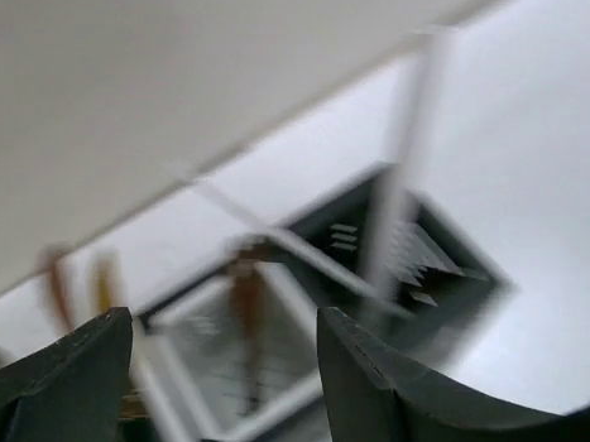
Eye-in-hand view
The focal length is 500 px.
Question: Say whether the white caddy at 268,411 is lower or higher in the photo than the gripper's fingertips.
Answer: Lower

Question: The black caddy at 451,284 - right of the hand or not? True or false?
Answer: True

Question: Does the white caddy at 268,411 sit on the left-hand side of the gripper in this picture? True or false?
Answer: False

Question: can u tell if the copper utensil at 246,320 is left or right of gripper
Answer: Right

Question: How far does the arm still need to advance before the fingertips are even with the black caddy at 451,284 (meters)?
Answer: 0.08 meters

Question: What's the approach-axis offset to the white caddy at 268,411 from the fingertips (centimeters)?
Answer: 2 centimeters

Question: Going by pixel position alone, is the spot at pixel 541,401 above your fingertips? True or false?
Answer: False

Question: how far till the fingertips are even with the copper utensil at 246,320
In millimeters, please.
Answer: 78 millimeters

